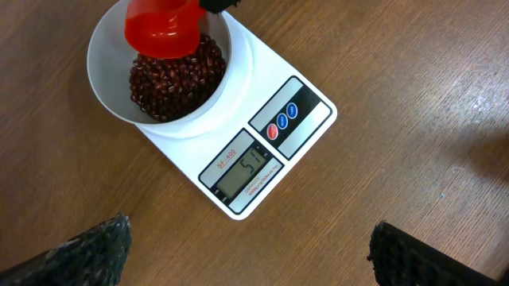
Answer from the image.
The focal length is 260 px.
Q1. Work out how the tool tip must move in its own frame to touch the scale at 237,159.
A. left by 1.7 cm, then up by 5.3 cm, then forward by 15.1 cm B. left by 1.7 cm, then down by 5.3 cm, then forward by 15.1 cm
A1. B. left by 1.7 cm, then down by 5.3 cm, then forward by 15.1 cm

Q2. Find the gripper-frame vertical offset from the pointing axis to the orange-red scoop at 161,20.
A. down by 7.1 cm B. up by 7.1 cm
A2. B. up by 7.1 cm

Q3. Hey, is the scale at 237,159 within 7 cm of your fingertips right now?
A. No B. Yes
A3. A. No

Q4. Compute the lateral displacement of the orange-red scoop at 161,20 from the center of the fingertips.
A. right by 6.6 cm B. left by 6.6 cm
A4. B. left by 6.6 cm

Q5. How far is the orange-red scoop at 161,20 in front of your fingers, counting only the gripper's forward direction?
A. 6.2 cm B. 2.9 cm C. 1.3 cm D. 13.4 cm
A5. D. 13.4 cm

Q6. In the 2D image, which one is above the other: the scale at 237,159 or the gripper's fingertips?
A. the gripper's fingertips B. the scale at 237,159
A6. B. the scale at 237,159

